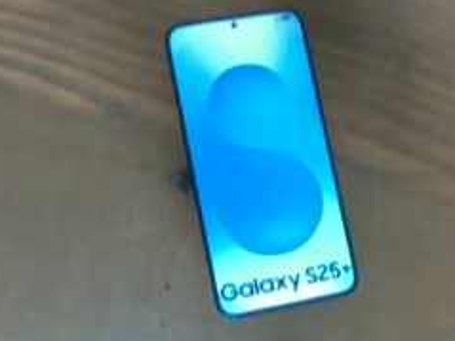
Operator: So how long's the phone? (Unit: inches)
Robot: 6.1 inches.
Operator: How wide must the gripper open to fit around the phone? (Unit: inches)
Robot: 2.9 inches.
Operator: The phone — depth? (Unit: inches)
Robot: 12.7 inches.
